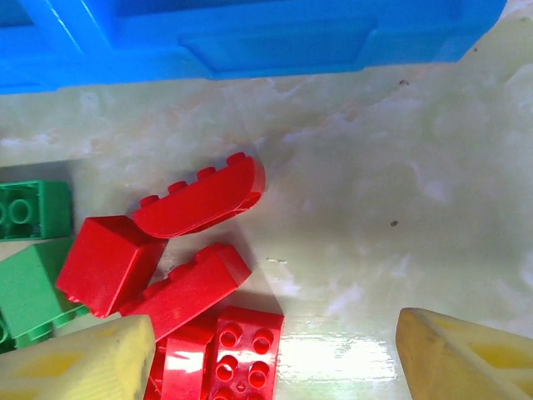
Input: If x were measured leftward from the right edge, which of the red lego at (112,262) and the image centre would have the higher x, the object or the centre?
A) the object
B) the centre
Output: A) the object
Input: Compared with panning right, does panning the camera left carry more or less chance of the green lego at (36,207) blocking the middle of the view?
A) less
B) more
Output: B) more
